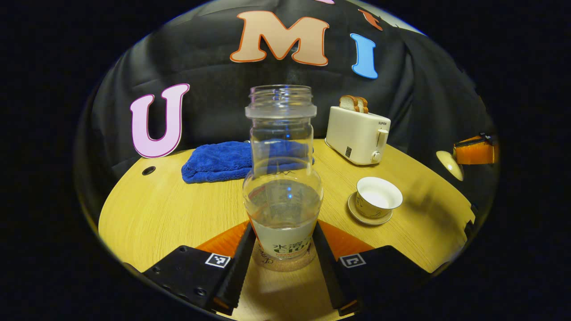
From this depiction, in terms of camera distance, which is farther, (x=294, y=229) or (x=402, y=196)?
(x=402, y=196)

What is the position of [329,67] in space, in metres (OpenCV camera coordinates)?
(0.161, -0.391, 0.396)

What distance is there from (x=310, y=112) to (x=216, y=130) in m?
0.438

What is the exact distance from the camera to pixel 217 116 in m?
0.404

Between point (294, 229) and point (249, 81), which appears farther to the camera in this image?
point (249, 81)

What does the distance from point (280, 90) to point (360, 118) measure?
319 millimetres

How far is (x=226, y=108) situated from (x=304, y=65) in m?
0.306

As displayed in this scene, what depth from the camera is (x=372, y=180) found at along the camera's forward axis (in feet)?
0.688

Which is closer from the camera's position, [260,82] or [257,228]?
[257,228]

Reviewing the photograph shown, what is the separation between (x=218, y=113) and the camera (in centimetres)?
39.9

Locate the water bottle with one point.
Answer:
(282, 179)

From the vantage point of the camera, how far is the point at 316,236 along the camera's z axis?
112 millimetres

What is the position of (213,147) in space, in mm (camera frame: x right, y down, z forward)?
(-187, -43, 337)

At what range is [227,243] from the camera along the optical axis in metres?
0.089

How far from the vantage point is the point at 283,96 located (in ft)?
0.226

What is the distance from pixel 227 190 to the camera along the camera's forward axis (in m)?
0.251

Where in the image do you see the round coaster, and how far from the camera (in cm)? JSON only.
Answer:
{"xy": [284, 263], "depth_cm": 12.3}

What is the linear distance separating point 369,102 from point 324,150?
35.8cm

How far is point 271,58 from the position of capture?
331 mm
